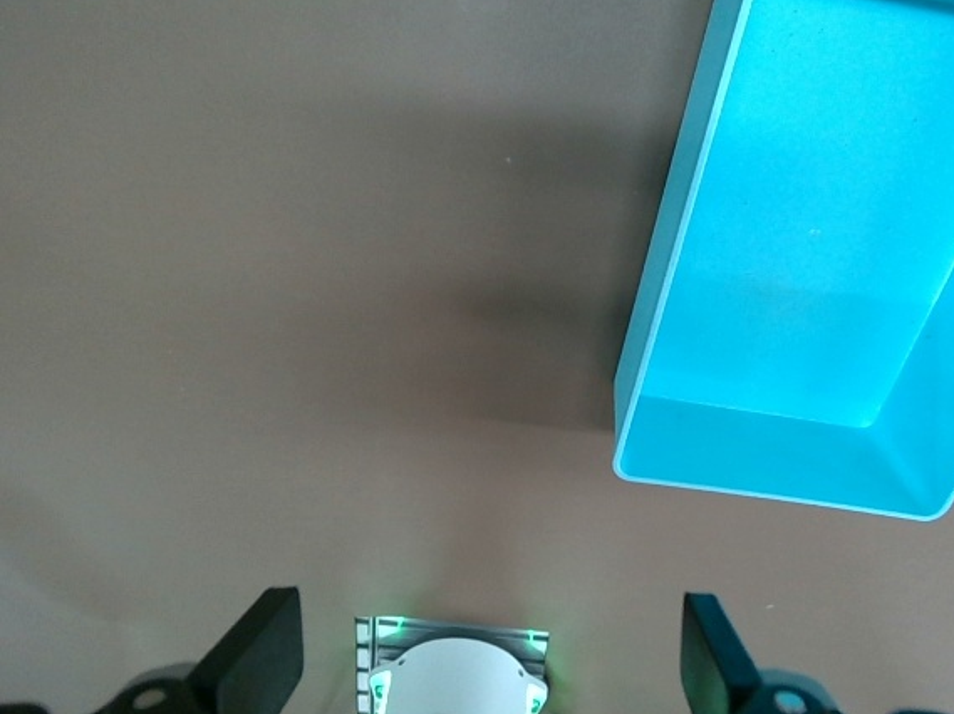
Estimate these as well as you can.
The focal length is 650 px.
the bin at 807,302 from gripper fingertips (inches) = 15.6
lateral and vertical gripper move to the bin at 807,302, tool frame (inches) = right: 8.4, up: 2.9
